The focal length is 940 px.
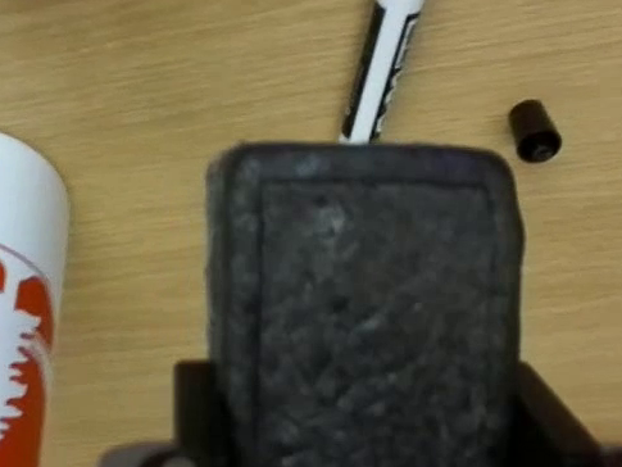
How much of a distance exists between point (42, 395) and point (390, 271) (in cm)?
22.2

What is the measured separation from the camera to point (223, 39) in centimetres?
38.9

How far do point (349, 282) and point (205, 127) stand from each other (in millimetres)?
271

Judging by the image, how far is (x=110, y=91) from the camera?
0.40 metres

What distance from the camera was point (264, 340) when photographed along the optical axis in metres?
0.15

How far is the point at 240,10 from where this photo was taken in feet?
1.25

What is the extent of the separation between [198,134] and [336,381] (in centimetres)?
27.7

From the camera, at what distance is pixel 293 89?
1.347 ft

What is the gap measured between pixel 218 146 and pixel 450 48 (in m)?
0.11

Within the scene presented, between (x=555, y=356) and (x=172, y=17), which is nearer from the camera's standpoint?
(x=172, y=17)

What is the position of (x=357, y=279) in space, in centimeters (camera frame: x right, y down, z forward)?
(0.7, 0.8, 15.8)

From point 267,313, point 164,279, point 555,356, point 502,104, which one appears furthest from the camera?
point 555,356

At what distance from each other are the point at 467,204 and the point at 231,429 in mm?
54

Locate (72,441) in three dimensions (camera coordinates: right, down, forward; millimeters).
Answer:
(-150, 131, 570)

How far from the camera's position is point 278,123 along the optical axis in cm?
42.2

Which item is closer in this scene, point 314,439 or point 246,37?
point 314,439

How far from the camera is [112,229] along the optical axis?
1.486ft

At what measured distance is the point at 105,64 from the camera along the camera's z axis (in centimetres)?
39.0

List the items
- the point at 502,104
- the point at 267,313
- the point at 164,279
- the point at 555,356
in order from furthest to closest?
the point at 555,356
the point at 164,279
the point at 502,104
the point at 267,313

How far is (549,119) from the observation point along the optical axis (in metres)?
0.42

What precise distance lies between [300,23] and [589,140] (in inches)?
5.89

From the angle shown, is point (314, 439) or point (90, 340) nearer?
point (314, 439)

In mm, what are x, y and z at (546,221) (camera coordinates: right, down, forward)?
(113, -5, 485)
